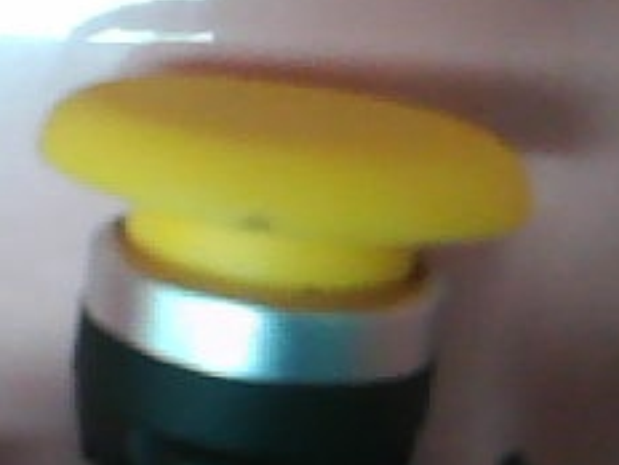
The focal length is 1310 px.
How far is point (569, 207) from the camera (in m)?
0.131
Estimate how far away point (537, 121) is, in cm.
13.0
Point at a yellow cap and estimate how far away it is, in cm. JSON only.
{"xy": [260, 185], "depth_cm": 9.4}
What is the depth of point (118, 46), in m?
0.131
